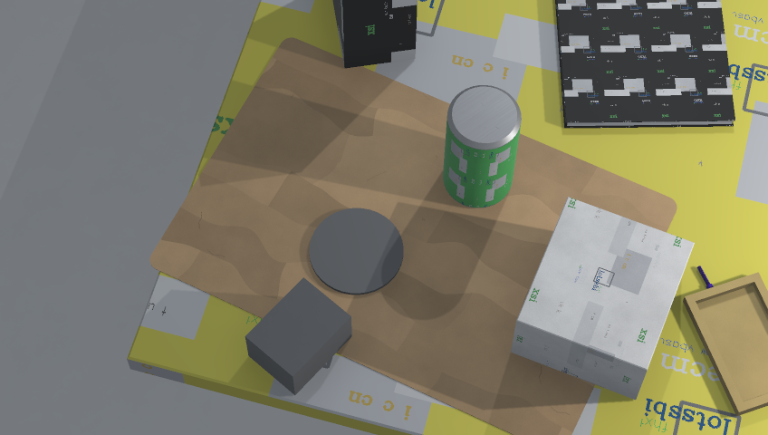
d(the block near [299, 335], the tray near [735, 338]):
0.40 metres
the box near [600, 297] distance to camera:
1.50 metres
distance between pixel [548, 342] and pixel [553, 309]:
0.03 metres
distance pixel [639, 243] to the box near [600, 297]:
0.06 metres
